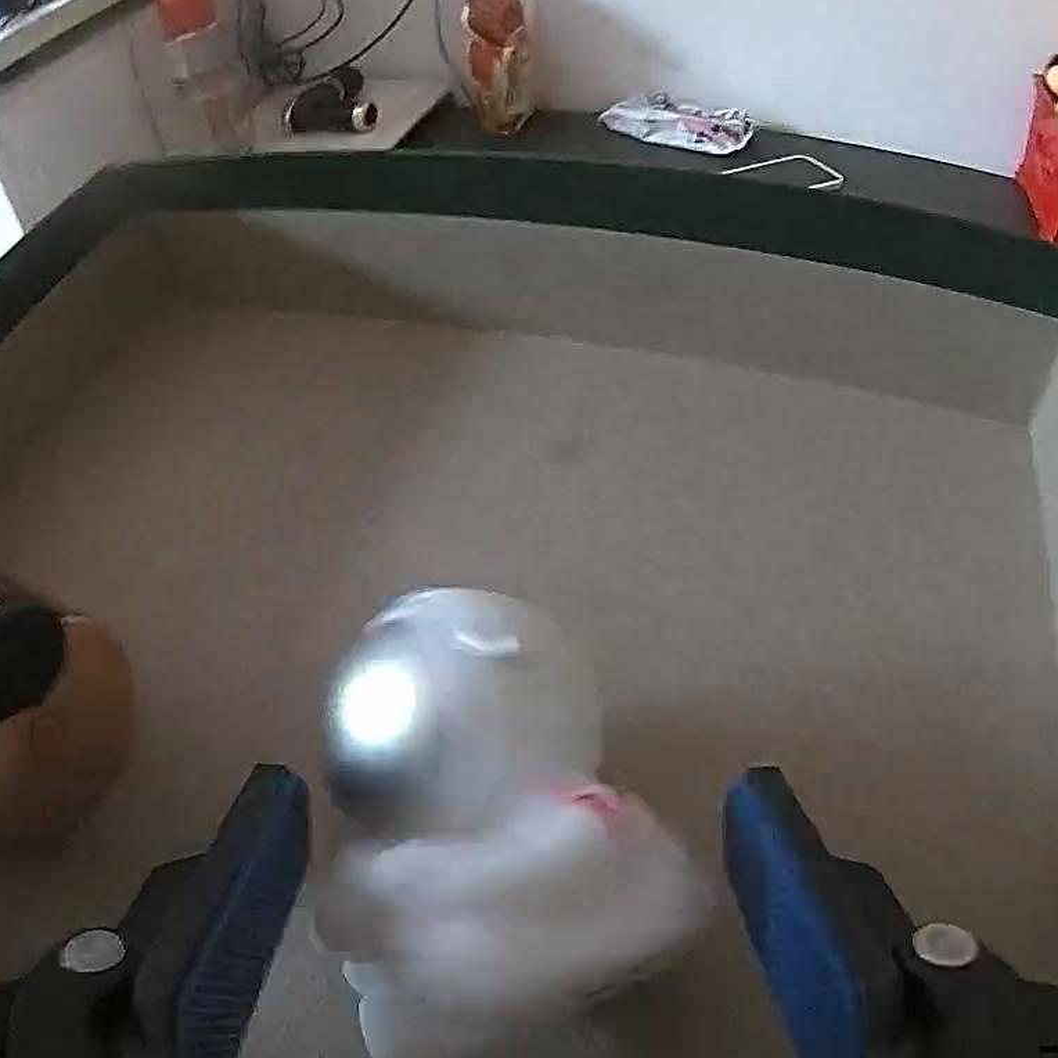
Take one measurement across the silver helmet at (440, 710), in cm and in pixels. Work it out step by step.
Actual size ≈ 3.9 cm
Edges: (326, 716), (597, 702)
Size in pixels = √((597 − 326)² + (716 − 702)²) = 271 px
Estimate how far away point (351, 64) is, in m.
1.055
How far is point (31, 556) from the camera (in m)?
0.191
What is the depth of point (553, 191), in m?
0.193
